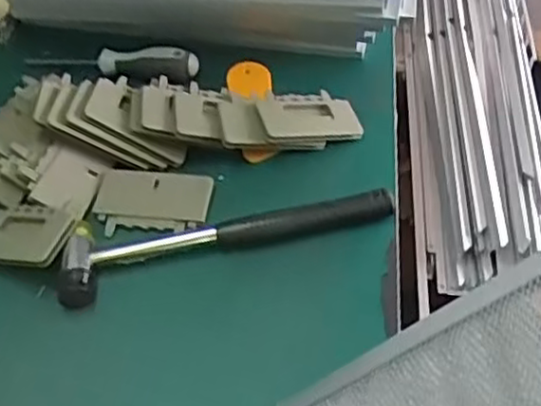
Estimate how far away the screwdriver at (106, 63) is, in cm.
64.1
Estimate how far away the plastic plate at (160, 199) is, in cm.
54.8
